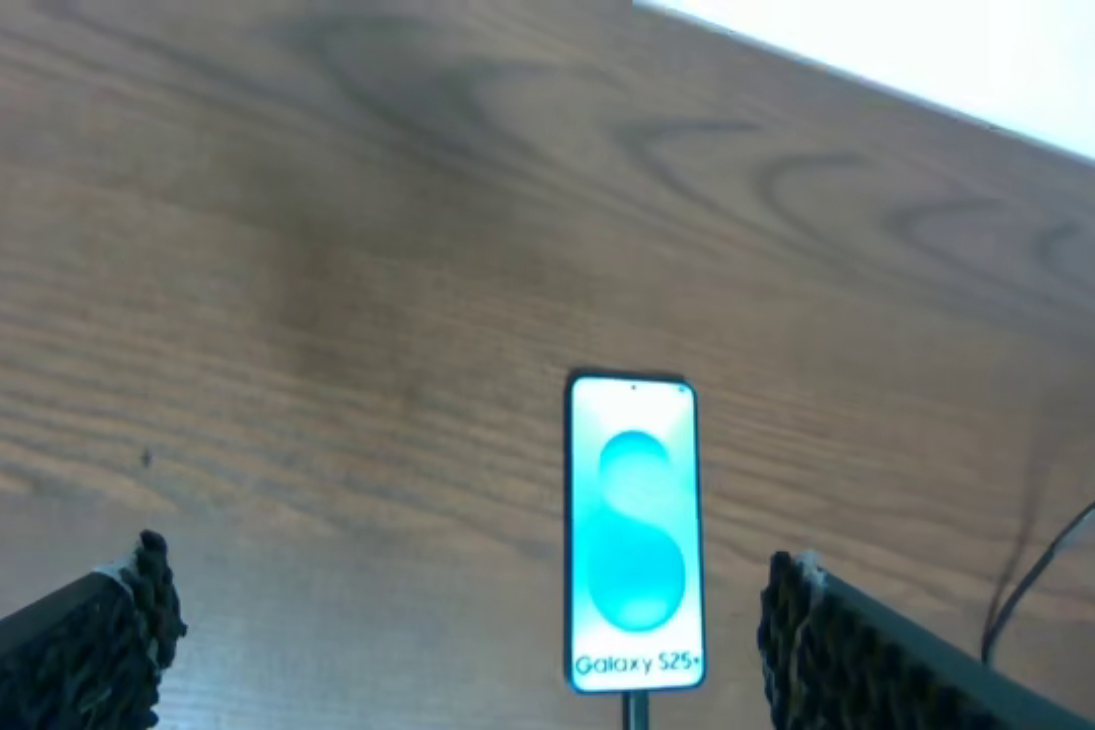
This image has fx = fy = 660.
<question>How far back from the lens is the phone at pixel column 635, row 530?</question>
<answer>Approximately 33.7 cm</answer>
